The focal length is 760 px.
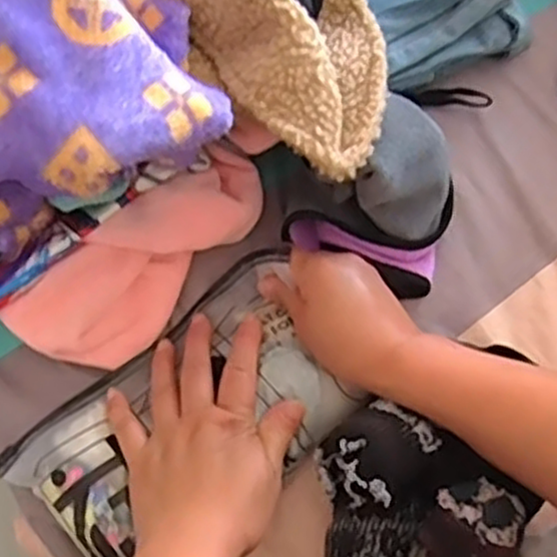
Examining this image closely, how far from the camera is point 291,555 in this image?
1.617 ft

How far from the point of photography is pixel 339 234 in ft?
1.774

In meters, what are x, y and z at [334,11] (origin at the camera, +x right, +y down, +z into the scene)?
(0.040, -0.194, 0.541)

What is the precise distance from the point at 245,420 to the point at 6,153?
213 mm

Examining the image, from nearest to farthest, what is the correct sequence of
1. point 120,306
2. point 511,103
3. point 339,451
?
1. point 339,451
2. point 120,306
3. point 511,103

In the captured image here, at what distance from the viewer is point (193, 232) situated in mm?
525

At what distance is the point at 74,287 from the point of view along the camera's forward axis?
517 millimetres

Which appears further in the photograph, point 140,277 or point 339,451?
point 140,277

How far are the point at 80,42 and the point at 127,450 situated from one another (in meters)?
0.249

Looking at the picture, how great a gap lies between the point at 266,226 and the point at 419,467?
0.211 metres

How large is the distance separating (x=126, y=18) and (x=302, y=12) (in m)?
0.105

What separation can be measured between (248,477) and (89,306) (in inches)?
6.67

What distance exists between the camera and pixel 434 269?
55.1 centimetres

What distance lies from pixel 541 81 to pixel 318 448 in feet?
1.177

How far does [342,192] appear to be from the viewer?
53.3 centimetres

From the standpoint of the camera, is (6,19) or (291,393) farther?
(291,393)

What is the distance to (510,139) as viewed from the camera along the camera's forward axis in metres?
0.591

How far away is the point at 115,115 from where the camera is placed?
15.66 inches

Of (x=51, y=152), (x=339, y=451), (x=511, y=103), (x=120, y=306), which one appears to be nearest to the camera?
(x=51, y=152)

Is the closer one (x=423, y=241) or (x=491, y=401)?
(x=491, y=401)

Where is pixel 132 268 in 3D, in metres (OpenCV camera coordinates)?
(-0.103, -0.007, 0.532)

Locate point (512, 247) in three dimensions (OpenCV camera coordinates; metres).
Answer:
(0.175, -0.023, 0.564)

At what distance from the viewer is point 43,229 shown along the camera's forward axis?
0.519 metres
